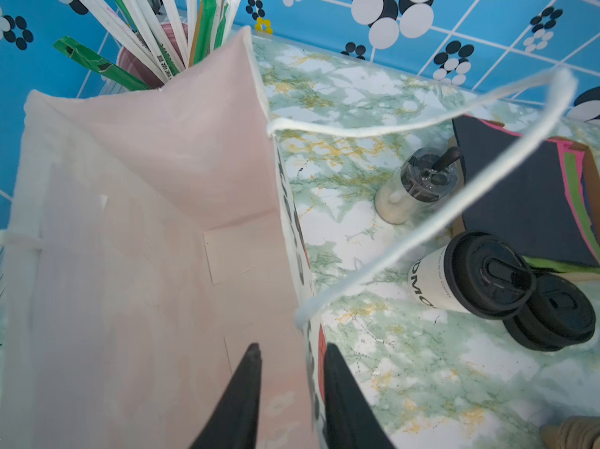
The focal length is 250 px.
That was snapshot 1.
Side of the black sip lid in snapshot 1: right.
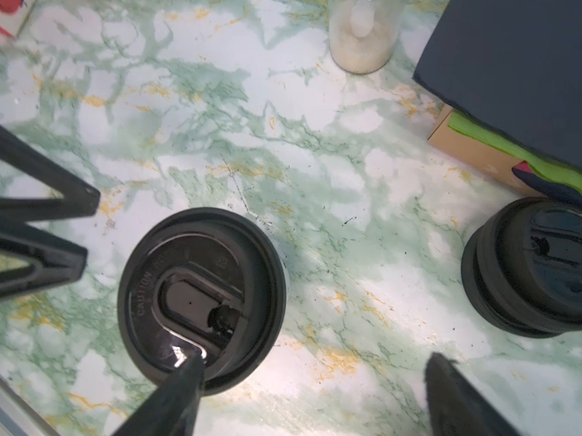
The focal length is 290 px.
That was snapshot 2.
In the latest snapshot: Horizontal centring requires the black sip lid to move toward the right.
